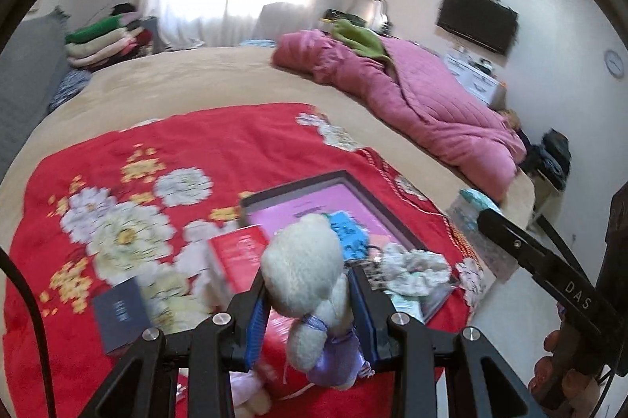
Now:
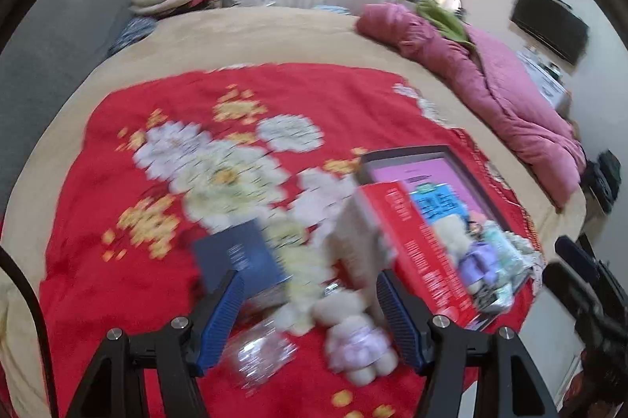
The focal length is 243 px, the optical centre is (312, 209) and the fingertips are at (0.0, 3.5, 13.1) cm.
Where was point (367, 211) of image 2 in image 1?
[215, 262]
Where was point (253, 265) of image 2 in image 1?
[130, 317]
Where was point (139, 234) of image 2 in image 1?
[65, 293]
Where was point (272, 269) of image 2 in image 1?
[143, 320]
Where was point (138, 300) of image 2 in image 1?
[67, 349]
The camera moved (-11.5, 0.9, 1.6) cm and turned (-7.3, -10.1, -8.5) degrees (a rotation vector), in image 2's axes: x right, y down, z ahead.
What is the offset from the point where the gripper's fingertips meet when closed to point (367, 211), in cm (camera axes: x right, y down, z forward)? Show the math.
Match in image 1: (215, 262)
Lens distortion: too large to triangulate
Depth ≈ 23.1 cm
Right of the camera ≈ 5.4 cm
Down from the camera ≈ 0.2 cm
Offset = (right, down, depth) - fingertips = (5.4, 0.2, 23.1) - (0.0, 3.5, 13.1) = (5.4, -3.3, 10.0) cm
Between the fingers? no
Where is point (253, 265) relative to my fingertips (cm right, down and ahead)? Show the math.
Match in image 1: (130, 317)
Lens distortion: too large to triangulate
Depth ≈ 21.2 cm
Right of the camera ≈ -5.3 cm
Down from the camera ≈ 5.0 cm
Offset = (right, down, depth) - fingertips = (-5.3, 5.0, 21.2) - (0.0, 3.5, 13.1) = (-5.3, 1.5, 8.1) cm
Between the fingers? no
